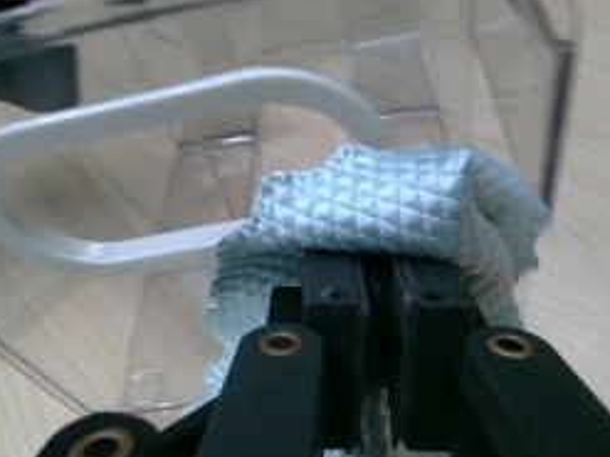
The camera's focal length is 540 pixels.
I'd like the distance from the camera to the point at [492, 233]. 4 inches
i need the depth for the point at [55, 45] 6 inches
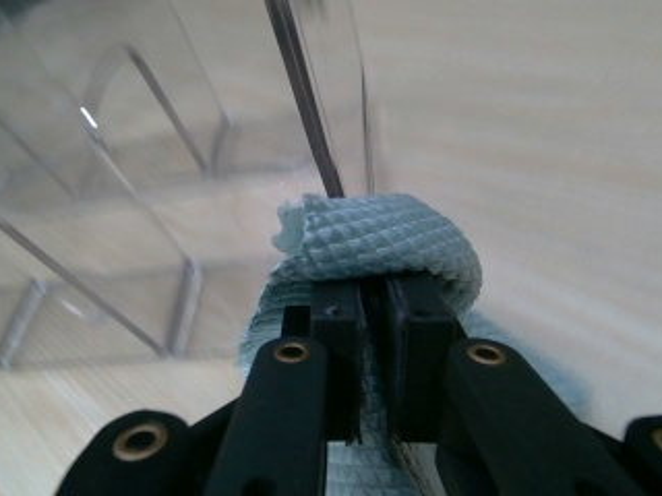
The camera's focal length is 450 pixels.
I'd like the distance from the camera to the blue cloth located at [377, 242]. 4 inches
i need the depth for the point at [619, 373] 5 inches
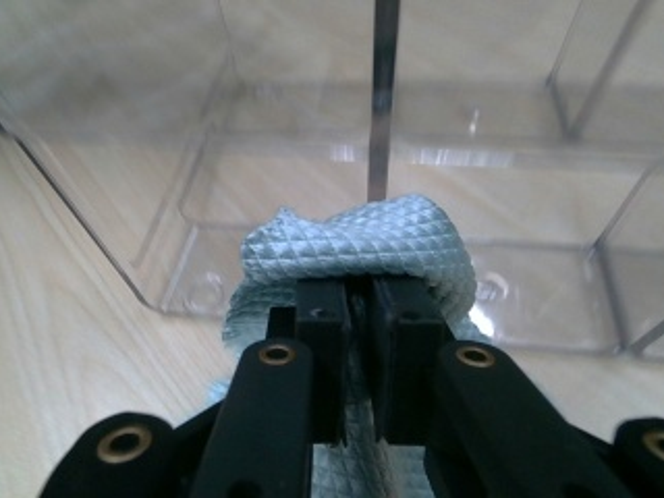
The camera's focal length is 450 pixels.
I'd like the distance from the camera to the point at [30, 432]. 5 inches
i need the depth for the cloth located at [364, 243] 4 inches
